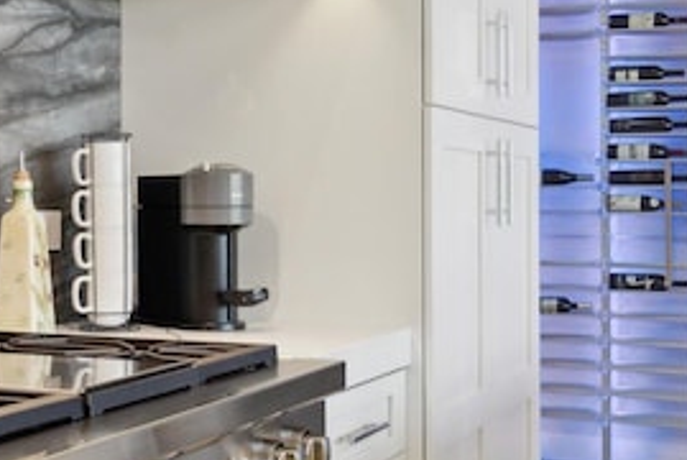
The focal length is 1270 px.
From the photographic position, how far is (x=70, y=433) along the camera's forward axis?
4.12 ft

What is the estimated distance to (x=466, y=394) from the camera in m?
2.55

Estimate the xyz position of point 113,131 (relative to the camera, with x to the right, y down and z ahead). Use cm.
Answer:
(-45, -19, 248)

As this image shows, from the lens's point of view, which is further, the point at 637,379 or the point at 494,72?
the point at 637,379

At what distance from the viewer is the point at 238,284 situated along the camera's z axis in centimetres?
240

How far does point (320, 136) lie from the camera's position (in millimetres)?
2375

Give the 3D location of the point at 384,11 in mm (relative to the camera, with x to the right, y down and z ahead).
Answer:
(73, -397, 2324)

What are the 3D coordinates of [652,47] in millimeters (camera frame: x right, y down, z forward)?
(1130, -679, 4868)

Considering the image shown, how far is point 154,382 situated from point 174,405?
0.05 m

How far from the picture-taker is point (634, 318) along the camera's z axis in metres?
4.89

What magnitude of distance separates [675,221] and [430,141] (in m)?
2.75

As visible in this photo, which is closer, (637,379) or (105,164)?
(105,164)

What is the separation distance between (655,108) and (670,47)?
0.23 m

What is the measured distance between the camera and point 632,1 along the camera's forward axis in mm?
4885

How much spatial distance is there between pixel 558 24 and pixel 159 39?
279 cm

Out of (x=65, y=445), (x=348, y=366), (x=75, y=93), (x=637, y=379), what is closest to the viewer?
(x=65, y=445)

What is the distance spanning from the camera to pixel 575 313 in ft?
16.3

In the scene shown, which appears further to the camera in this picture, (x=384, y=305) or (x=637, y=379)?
(x=637, y=379)

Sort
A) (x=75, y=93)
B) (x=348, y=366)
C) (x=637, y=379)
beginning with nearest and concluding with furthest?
1. (x=348, y=366)
2. (x=75, y=93)
3. (x=637, y=379)

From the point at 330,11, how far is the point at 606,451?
9.97ft

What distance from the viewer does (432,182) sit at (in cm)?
231

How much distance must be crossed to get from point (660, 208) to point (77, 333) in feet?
10.7

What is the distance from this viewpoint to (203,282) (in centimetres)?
223
